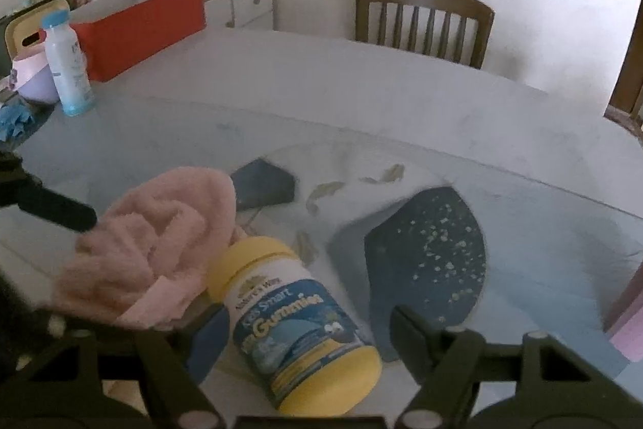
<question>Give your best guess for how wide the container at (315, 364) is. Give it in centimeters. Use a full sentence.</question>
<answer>The width across the container at (315, 364) works out to 5.7 cm.</answer>
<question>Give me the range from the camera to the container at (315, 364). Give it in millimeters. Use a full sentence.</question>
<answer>Along the camera's viewing axis, the container at (315, 364) is 169 mm out.</answer>
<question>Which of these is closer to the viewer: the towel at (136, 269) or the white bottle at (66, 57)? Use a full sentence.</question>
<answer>Comparing the towel at (136, 269) with the white bottle at (66, 57), the nearer to the camera is the towel.</answer>
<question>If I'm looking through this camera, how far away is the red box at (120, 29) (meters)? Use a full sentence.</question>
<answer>The distance from the camera to the red box at (120, 29) is 0.522 m.</answer>
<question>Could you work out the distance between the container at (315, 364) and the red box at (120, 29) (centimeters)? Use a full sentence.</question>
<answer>The estimated distance from the red box at (120, 29) to the container at (315, 364) is 62.2 cm.</answer>
